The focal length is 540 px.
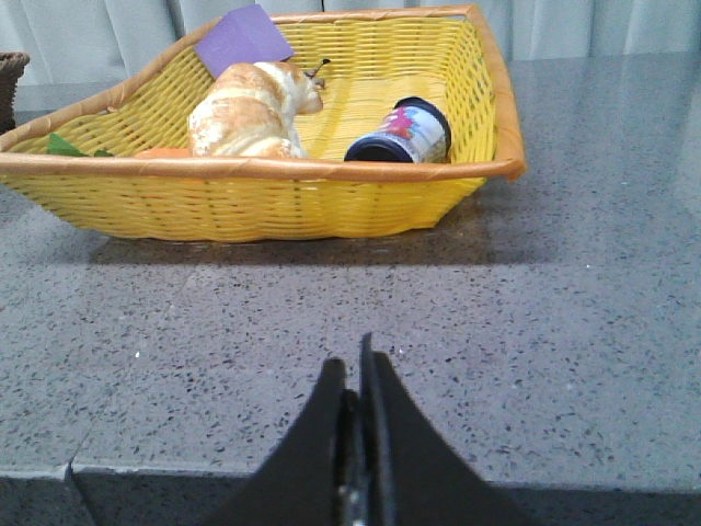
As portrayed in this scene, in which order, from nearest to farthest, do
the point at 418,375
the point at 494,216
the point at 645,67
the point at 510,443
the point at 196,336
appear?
1. the point at 510,443
2. the point at 418,375
3. the point at 196,336
4. the point at 494,216
5. the point at 645,67

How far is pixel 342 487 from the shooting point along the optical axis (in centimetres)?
7.4

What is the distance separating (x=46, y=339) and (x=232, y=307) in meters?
0.086

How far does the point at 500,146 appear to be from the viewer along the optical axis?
264mm

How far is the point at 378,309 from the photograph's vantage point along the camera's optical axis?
10.13 inches

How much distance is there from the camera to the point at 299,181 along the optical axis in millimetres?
259

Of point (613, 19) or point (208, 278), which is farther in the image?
point (613, 19)

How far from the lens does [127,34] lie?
71.8 cm

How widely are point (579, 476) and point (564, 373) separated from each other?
47 millimetres

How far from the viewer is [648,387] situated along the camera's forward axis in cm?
20.5

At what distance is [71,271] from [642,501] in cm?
29.1

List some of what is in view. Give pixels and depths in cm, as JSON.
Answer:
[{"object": "dark jar", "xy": [400, 132], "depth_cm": 31.2}, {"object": "yellow basket", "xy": [275, 197], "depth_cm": 27.2}]

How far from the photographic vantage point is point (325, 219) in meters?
0.288

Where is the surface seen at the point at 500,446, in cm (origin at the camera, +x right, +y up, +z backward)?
(5.3, -6.7, -18.7)

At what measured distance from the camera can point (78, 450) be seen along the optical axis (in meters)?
0.197

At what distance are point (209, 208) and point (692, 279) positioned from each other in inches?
9.51

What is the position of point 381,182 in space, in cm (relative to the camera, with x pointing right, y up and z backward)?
(1.6, 3.2, -25.4)

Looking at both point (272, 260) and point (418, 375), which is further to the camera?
point (272, 260)
